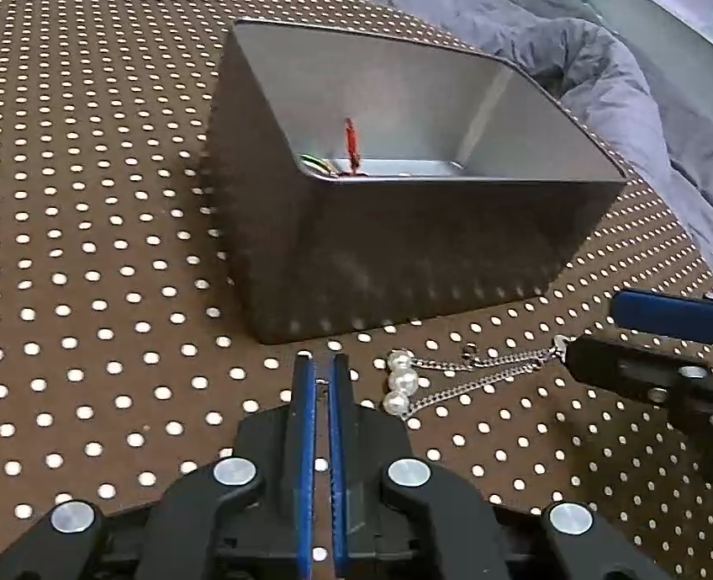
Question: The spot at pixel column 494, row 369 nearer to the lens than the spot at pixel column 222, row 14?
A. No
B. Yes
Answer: B

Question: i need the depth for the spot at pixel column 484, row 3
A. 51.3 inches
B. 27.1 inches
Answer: A

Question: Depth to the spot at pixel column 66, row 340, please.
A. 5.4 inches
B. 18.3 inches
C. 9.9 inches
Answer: A

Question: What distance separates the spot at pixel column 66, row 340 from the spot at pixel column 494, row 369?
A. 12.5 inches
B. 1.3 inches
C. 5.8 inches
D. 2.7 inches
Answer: C

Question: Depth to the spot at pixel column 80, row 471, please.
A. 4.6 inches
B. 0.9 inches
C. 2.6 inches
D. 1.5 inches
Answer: A

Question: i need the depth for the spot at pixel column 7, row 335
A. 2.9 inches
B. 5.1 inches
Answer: B

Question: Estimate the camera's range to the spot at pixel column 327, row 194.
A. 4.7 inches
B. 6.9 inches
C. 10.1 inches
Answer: A

